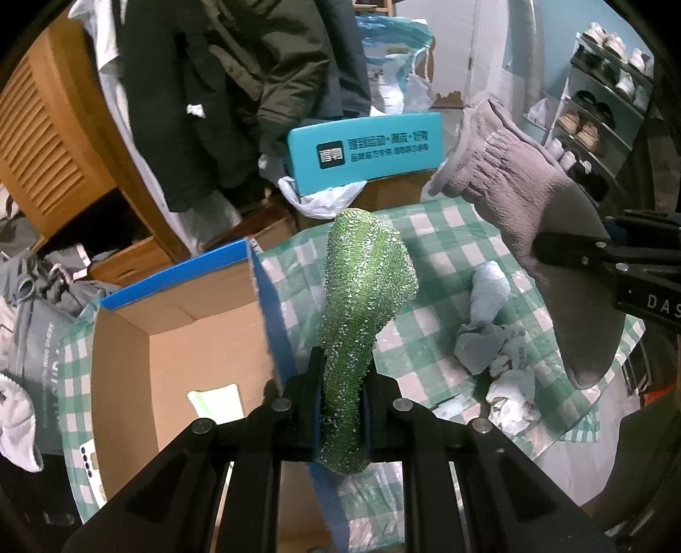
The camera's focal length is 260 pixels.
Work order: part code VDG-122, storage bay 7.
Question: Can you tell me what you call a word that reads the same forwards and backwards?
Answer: A palindrome

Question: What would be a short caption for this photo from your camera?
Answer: Two grippers sorting items over a cluttered table

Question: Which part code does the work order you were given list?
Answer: The work order lists part code VDG-122.

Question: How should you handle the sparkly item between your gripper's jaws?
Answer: Grip it gently and avoid snagging it.

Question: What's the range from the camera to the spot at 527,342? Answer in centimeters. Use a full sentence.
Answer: The spot at 527,342 sits 28cm from the camera.

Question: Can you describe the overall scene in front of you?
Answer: I'm looking down at a table with a checked cover in a cluttered room, with an open box and some crumpled cloths on it. My gripper is at a sparkly green item, and another gripper on the right is by a grey glove-like item. Clothes hang at the back, and shoes sit on a rack in the corner.

